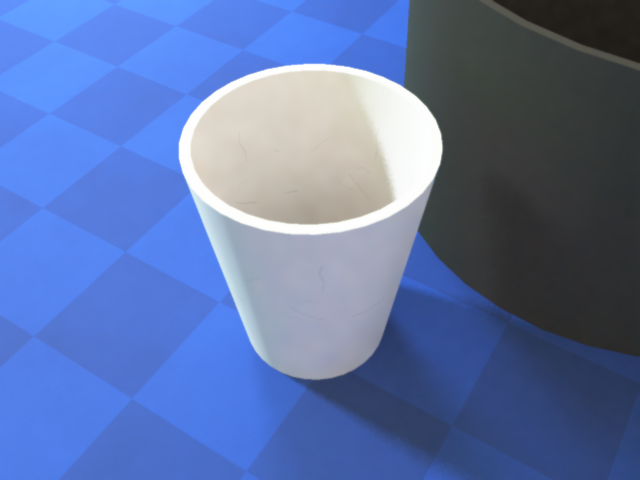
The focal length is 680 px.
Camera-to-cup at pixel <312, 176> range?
245 millimetres
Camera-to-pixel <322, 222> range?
258 millimetres
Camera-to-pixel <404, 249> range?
199 millimetres
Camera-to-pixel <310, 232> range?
170 millimetres
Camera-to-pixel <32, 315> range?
263 millimetres
